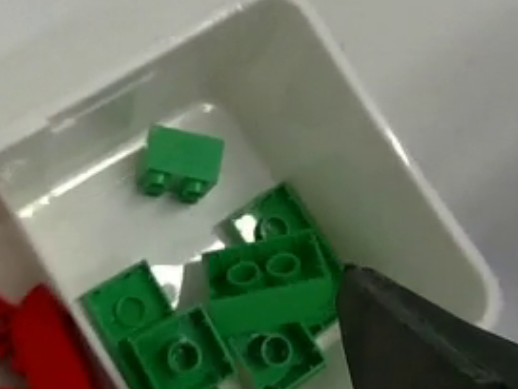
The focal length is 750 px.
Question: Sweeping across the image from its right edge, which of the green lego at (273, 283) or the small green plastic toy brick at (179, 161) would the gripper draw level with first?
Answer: the green lego

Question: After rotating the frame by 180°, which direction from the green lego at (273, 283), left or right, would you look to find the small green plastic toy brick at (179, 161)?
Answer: right

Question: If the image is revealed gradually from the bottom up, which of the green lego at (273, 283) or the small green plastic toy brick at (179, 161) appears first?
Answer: the green lego

